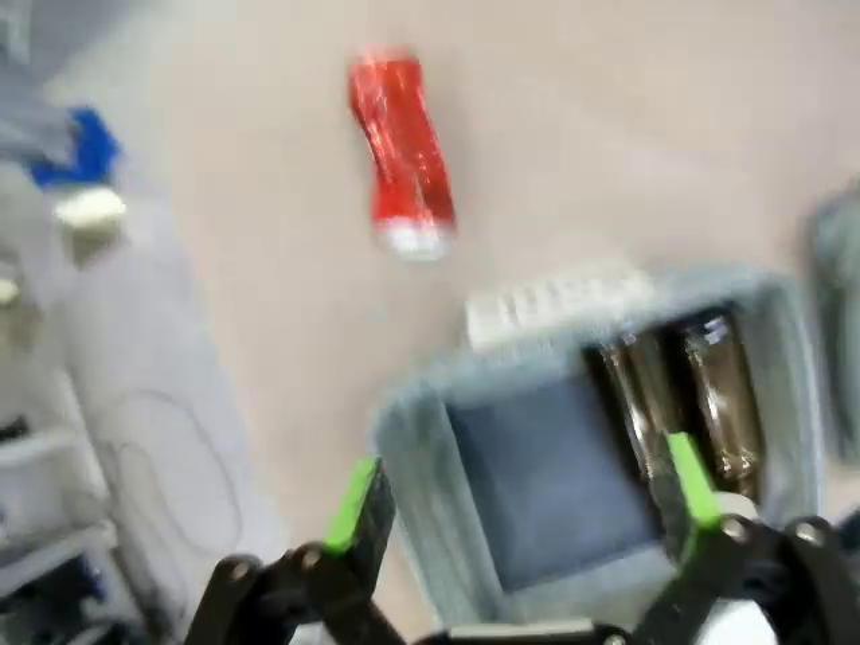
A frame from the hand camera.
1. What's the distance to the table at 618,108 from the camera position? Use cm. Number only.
32.7
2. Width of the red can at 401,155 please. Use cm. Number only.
4.7
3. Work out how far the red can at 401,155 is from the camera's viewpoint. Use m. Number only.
0.307
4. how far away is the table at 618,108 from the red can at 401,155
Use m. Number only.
0.173
